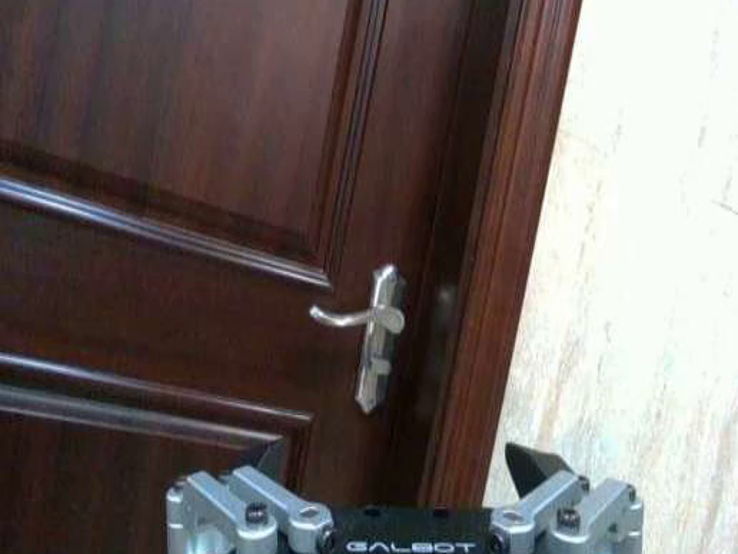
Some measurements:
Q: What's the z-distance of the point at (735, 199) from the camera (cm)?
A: ~64.8 cm
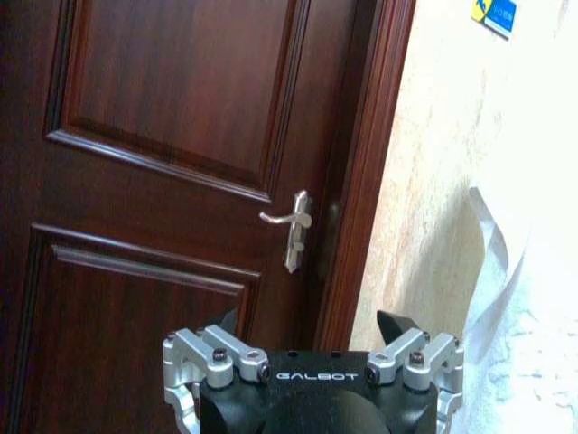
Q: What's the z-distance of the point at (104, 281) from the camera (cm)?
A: ~59.3 cm
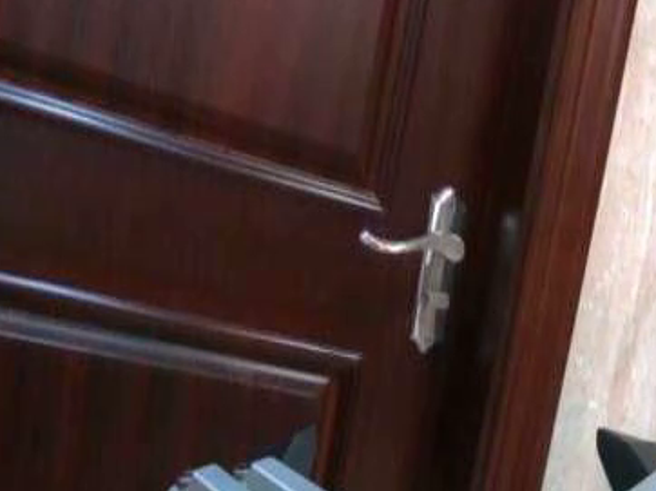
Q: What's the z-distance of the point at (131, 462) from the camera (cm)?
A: ~66.2 cm
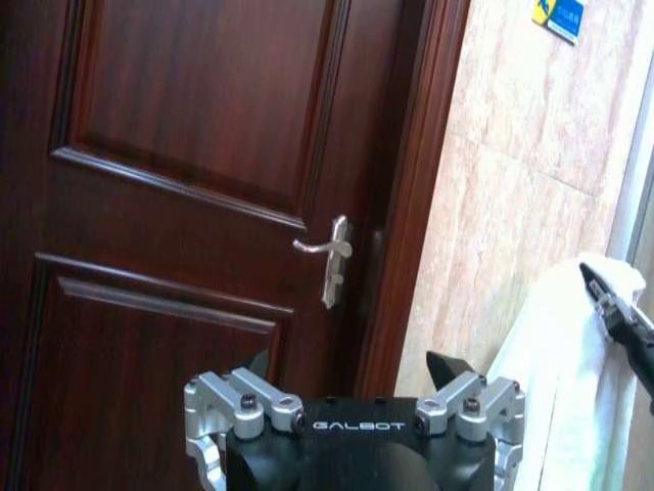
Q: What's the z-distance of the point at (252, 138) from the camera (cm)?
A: ~63.4 cm
